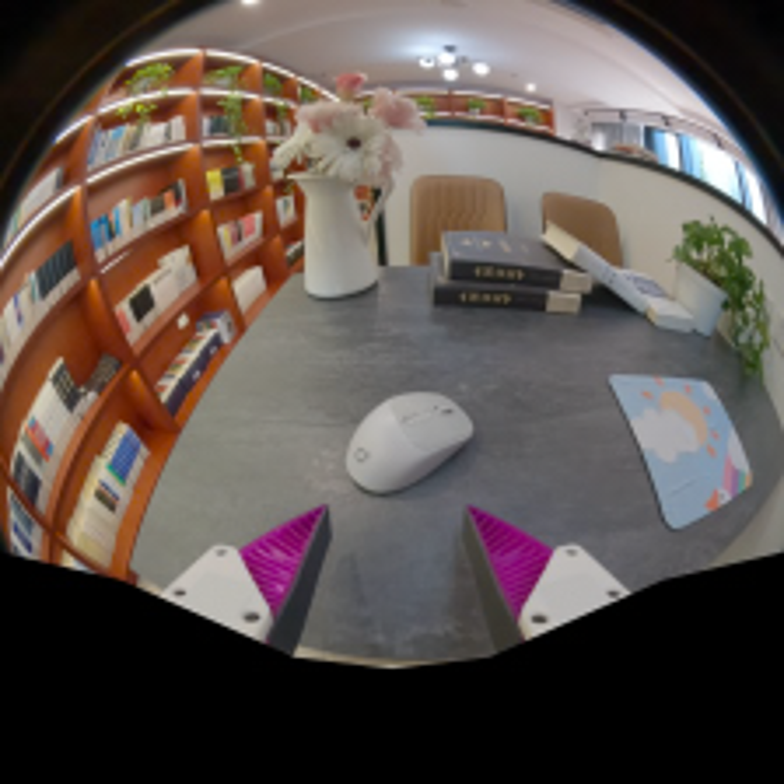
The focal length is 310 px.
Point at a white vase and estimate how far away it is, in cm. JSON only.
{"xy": [337, 257], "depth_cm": 43.6}
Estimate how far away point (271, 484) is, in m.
0.235
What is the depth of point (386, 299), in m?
0.457
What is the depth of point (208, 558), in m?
0.084
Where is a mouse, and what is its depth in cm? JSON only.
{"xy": [404, 439], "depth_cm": 21.8}
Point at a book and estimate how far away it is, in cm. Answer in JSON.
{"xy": [488, 257], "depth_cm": 40.7}
